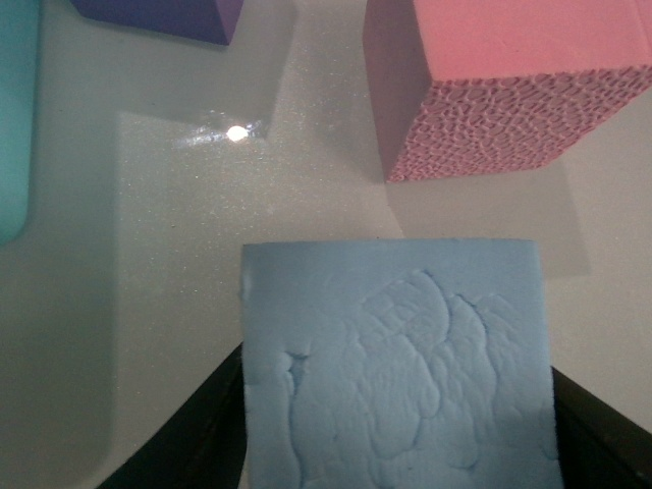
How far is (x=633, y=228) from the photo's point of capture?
0.149 metres

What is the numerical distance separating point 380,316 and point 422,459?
26 mm

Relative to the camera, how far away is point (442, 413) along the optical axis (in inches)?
2.84

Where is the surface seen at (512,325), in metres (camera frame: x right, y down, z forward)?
(0.035, 0.014, 0.076)

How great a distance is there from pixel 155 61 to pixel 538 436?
17.6 centimetres

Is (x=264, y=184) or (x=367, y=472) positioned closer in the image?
(x=367, y=472)

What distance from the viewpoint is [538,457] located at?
0.234 ft

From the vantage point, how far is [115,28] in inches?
6.44

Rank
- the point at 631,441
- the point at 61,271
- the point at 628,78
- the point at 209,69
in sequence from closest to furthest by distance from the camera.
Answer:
the point at 631,441
the point at 628,78
the point at 61,271
the point at 209,69

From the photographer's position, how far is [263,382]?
72 millimetres

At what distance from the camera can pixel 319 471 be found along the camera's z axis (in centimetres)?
6.9

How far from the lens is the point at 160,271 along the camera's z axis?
0.141 meters

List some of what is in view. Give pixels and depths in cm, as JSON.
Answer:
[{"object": "pink cube", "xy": [509, 82], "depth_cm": 9.1}]

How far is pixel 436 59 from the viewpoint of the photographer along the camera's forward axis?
0.293 ft

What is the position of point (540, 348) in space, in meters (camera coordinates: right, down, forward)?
(0.040, 0.018, 0.075)

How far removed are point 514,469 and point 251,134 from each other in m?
0.133

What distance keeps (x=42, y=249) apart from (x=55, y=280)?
0.013m
